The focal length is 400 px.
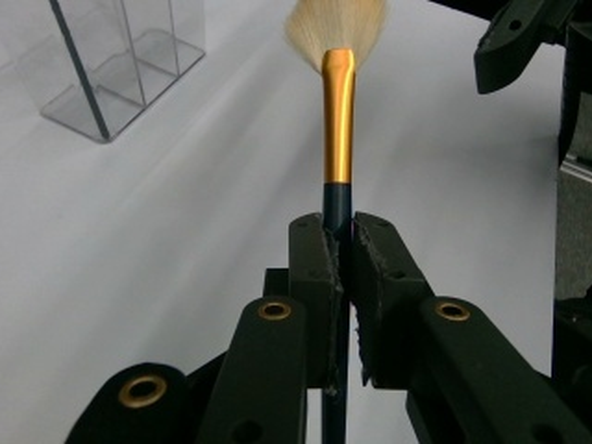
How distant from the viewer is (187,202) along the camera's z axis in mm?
254

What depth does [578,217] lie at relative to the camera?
3.988 ft

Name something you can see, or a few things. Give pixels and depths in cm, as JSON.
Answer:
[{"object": "brush", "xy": [337, 119], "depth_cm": 9.1}]

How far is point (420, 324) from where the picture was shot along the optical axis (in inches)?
2.66

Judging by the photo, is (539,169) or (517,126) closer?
(539,169)

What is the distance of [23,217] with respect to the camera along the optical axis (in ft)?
0.767

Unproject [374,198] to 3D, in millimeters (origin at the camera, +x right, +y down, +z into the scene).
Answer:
(54, -16, 274)

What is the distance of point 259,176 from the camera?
0.893ft

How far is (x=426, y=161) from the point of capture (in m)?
0.301

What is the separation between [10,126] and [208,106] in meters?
0.132

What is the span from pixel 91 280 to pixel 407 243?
189 mm

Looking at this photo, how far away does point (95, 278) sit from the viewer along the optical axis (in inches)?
8.65

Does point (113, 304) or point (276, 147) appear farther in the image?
point (276, 147)

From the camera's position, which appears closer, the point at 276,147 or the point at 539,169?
the point at 276,147

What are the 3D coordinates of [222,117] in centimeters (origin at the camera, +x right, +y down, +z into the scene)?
(-5.4, -7.8, 29.8)

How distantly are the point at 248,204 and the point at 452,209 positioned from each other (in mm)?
141

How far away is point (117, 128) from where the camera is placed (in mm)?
277

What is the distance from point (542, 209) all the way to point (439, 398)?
278 millimetres
